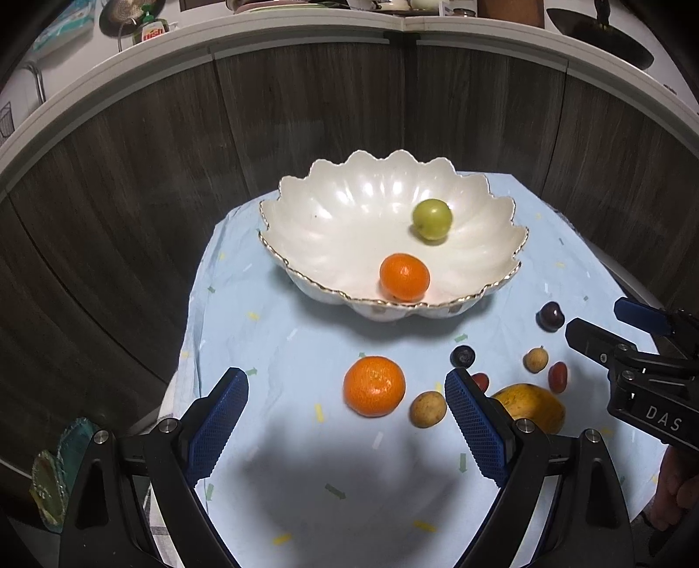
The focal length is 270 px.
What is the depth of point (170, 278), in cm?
43.2
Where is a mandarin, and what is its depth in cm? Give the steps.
Location: (375, 383)
Edges: (343, 386), (405, 386)
Apparent size = 405 - 343 = 62 px
True size ≈ 4.4 cm
Distance = focal length · true size / apparent size = 270 · 4.4 / 62 = 19.2 cm
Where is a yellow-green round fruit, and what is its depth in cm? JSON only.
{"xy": [433, 217], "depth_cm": 28.4}
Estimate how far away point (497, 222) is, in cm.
26.7
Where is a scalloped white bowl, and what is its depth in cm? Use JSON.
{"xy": [333, 223], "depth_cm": 33.6}
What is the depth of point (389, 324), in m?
0.24
